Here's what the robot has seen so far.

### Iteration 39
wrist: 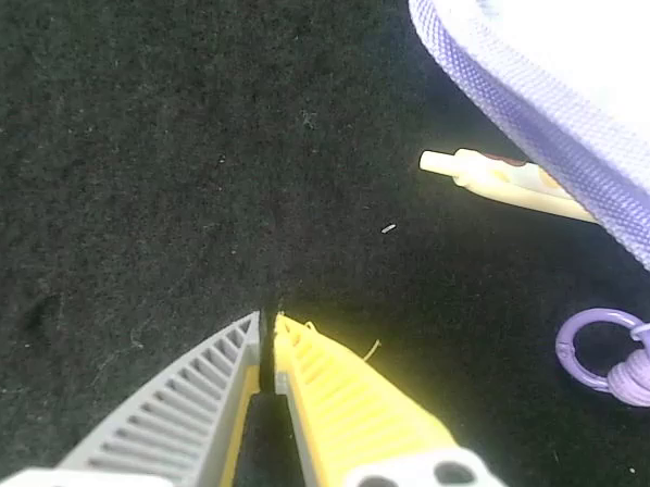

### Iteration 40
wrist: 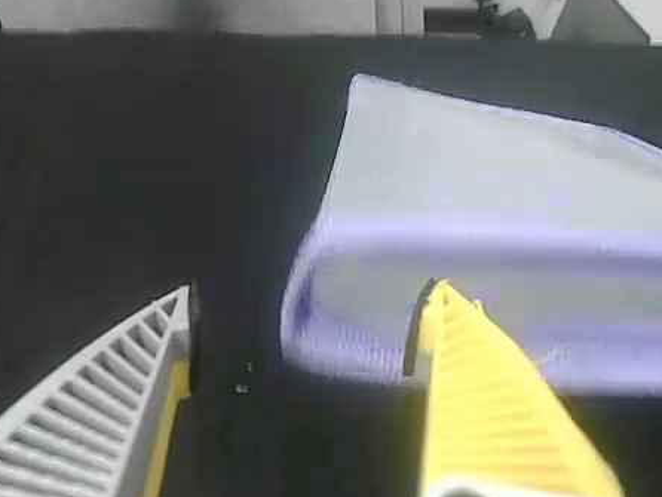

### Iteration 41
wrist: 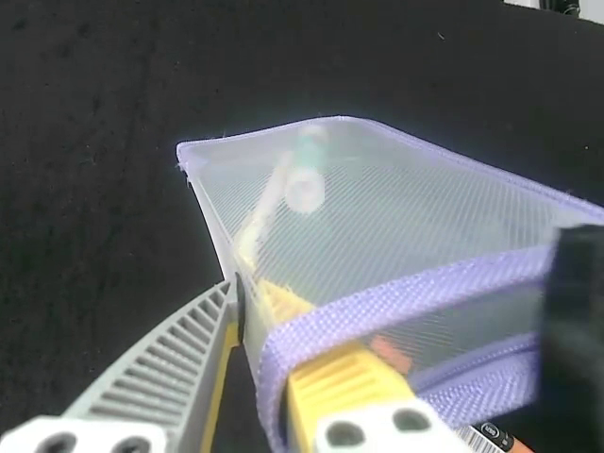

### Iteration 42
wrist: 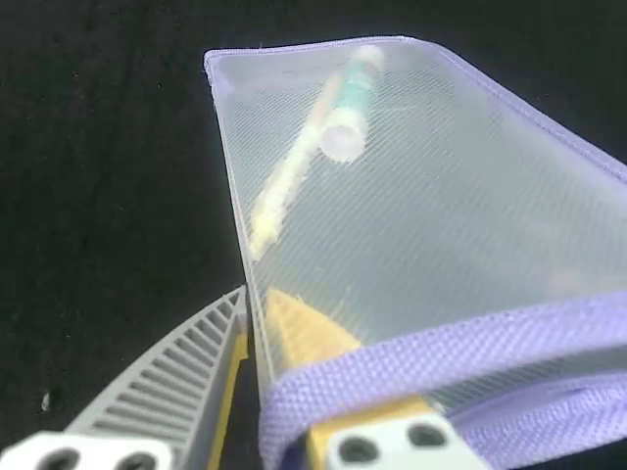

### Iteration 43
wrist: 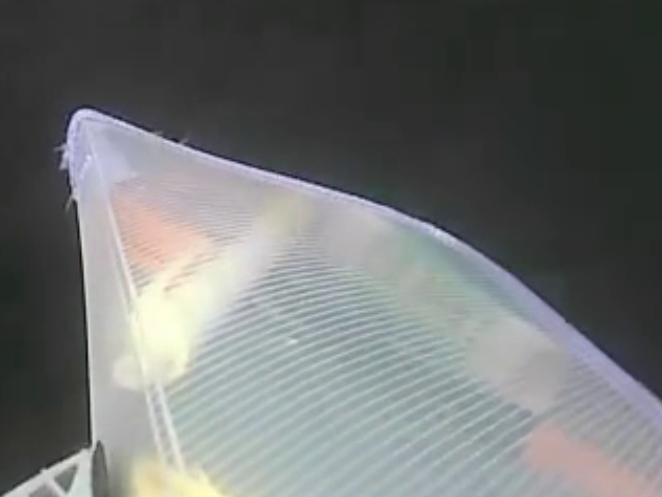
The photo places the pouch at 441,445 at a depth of 7.8 inches.
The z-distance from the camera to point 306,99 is 12.7 inches.
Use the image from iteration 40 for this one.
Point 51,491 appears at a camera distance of 3.1 inches.
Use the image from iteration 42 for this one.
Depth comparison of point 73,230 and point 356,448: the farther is point 73,230.
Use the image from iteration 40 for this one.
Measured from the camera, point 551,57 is 13.4 inches away.
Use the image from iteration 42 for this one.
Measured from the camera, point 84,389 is 9.0 inches away.
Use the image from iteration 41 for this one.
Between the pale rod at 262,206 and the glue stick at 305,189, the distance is 1.0 inches.
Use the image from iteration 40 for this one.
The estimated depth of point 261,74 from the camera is 13.6 inches.
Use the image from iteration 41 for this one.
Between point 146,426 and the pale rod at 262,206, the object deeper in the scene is the pale rod at 262,206.
